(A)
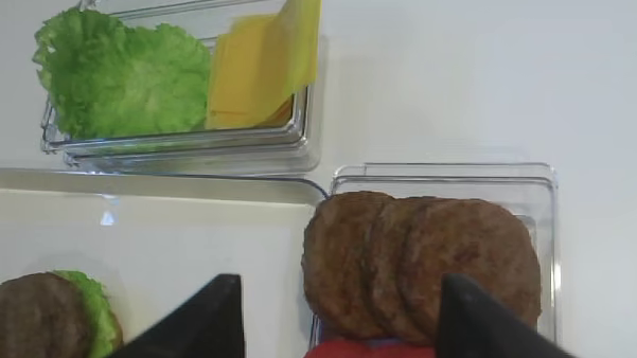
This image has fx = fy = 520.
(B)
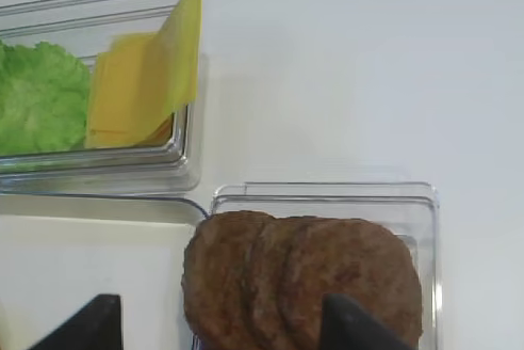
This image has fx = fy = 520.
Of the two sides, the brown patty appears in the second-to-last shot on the right.
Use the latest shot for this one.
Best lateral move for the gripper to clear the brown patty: left.
